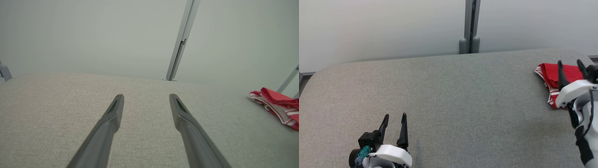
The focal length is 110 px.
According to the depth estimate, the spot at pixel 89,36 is 58.9cm from the camera.
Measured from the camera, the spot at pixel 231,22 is 63.2cm away.
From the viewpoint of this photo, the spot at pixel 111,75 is 71.7cm away.
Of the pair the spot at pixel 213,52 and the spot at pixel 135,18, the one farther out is the spot at pixel 213,52.
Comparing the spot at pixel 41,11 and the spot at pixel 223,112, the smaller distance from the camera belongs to the spot at pixel 223,112.
